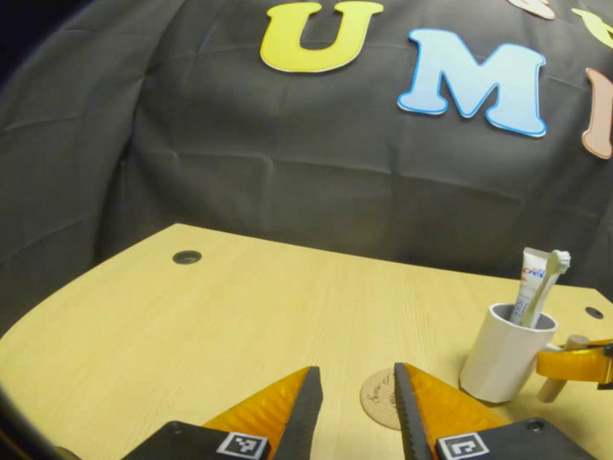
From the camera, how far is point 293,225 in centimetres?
78.3
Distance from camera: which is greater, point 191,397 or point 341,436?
point 191,397
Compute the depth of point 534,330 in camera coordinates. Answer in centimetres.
18.2
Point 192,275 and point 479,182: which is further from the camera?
point 479,182
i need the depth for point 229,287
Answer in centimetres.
47.2
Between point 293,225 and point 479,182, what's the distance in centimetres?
53.0
